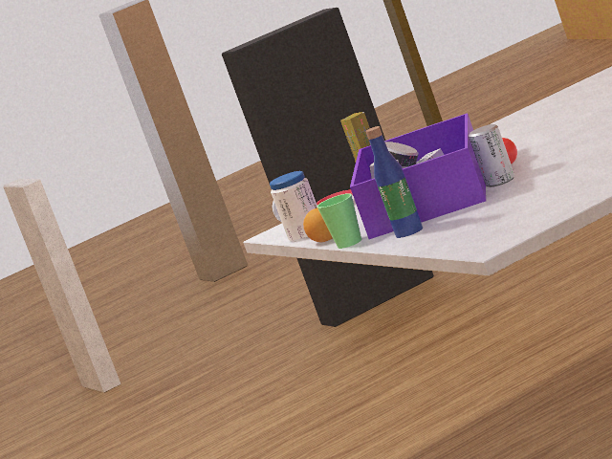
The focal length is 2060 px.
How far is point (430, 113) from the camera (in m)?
6.47
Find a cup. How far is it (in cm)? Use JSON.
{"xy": [341, 220], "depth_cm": 431.9}
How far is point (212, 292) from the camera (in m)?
7.24
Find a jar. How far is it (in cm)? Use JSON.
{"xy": [293, 203], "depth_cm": 452.7}
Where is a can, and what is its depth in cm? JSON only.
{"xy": [491, 155], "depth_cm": 437.2}
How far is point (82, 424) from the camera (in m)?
6.18
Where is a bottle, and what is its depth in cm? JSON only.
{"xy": [393, 187], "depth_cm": 422.1}
